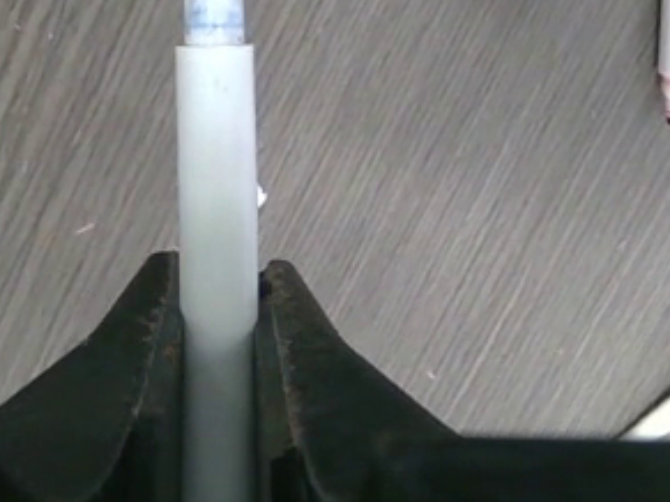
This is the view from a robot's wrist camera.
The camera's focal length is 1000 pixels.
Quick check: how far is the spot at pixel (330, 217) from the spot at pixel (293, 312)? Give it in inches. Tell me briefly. About 4.6 in, straight-line.
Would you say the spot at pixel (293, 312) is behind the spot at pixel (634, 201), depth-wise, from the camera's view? no
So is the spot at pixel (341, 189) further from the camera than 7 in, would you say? yes
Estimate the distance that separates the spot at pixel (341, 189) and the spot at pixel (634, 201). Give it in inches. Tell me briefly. Around 3.7 in.
